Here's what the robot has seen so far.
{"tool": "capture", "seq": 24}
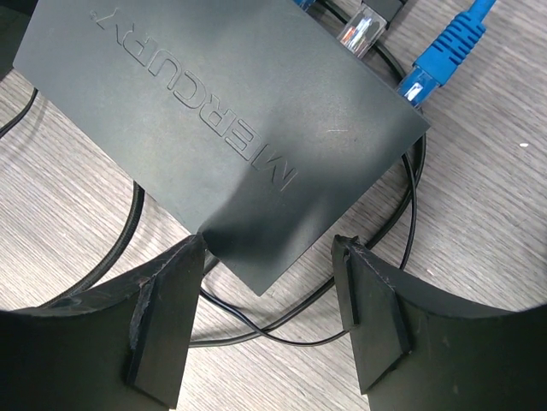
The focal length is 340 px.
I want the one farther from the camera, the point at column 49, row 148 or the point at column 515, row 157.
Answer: point at column 49, row 148
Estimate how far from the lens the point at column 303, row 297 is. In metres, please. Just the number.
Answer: 0.170
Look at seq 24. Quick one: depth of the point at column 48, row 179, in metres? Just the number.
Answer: 0.204
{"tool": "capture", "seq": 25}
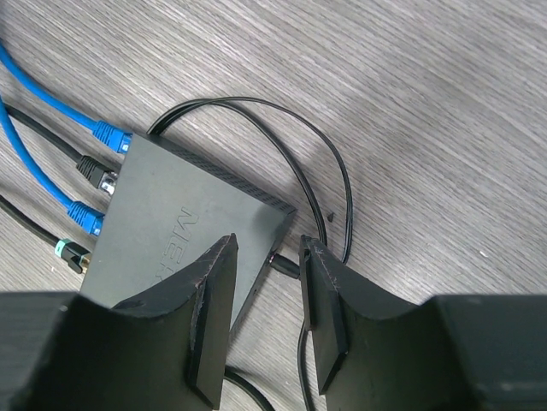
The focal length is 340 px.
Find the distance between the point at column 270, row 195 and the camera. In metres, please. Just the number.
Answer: 0.191
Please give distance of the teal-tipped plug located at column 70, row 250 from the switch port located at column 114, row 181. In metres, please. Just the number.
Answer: 0.061
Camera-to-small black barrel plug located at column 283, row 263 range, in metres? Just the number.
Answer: 0.181
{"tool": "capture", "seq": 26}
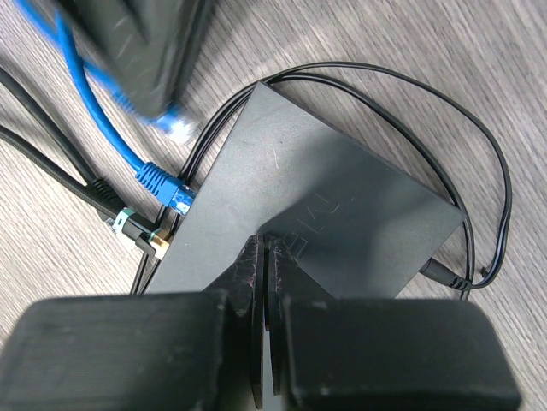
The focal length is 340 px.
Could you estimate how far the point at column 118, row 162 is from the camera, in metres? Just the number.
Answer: 0.185
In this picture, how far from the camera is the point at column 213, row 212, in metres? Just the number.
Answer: 0.152
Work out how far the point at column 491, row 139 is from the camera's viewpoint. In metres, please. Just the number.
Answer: 0.143
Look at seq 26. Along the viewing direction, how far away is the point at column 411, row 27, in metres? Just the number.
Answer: 0.139
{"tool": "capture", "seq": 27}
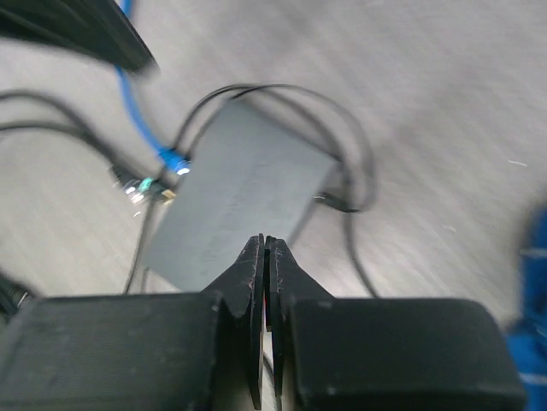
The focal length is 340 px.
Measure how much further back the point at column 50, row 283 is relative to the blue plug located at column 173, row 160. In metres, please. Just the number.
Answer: 0.067
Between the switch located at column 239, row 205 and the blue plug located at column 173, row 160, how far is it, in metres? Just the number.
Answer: 0.069
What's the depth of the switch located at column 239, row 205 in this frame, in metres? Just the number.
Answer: 0.261
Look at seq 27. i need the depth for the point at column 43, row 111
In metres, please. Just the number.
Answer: 0.322
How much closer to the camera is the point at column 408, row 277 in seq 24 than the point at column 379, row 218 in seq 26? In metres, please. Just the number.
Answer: 0.039
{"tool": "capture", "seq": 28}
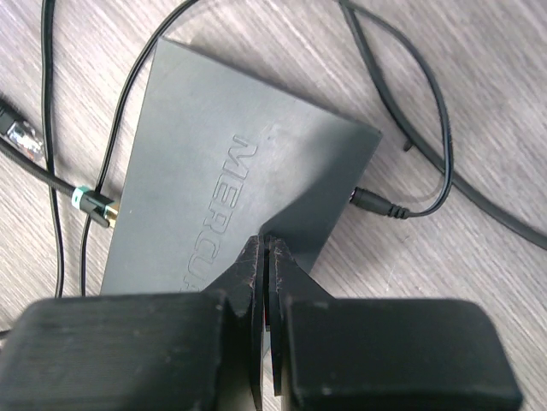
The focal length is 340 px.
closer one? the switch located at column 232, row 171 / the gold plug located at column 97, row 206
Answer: switch
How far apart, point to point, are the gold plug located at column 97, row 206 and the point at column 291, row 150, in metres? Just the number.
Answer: 0.114
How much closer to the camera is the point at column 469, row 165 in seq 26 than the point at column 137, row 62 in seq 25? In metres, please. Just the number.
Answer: 0.058
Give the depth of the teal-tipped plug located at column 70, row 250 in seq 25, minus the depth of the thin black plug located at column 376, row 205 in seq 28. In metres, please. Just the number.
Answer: 0.075
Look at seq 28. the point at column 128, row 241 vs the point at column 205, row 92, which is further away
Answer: point at column 128, row 241
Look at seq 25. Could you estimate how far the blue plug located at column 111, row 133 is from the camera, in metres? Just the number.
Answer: 0.198
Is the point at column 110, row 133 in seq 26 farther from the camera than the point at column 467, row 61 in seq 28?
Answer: Yes.
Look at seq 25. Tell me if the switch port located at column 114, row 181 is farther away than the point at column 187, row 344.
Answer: Yes.
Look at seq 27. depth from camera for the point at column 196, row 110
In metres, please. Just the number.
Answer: 0.286
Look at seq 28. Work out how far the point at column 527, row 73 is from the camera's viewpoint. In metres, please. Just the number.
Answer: 0.130
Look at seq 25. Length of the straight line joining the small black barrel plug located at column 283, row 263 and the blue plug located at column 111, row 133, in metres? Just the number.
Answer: 0.127
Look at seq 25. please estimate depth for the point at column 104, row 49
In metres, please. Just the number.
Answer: 0.210
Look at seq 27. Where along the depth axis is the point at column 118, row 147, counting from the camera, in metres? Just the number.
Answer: 0.307
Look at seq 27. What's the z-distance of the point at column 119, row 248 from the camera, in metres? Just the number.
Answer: 0.319
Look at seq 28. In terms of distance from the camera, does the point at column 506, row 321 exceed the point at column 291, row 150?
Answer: Yes.
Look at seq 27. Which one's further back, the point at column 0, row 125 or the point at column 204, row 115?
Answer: point at column 0, row 125
